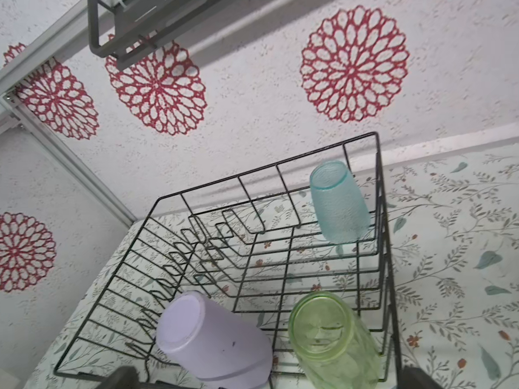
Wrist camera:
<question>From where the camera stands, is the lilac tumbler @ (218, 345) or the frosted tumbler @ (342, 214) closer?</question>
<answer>the lilac tumbler</answer>
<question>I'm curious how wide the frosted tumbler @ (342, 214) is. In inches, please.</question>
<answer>2.6 inches</answer>
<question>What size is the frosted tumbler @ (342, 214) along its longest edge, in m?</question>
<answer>0.115 meters</answer>
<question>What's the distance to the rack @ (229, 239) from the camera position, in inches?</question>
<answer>23.6 inches</answer>
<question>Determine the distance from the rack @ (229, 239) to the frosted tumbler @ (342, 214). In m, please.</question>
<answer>0.283 meters</answer>
